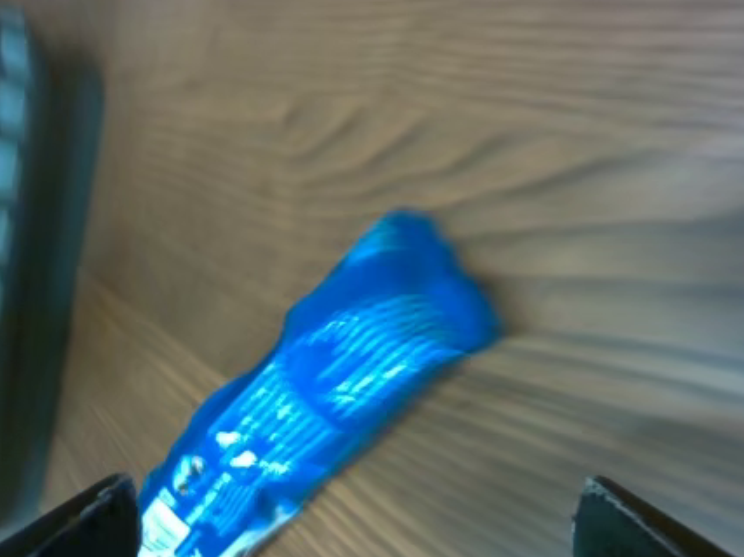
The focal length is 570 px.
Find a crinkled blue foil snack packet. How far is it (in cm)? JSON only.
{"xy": [396, 315], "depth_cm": 14.5}
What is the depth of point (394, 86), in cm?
19.0
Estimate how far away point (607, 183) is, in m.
0.142
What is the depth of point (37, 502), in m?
0.375
